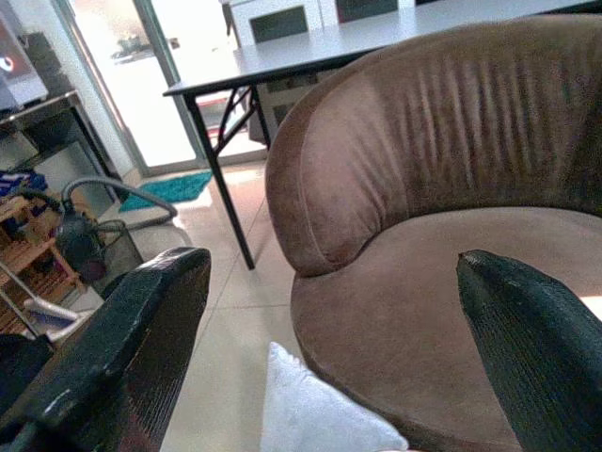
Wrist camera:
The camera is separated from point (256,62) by 114.8 centimetres.
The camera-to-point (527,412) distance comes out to 7.2 centimetres.
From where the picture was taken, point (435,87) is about 78.8 centimetres away.
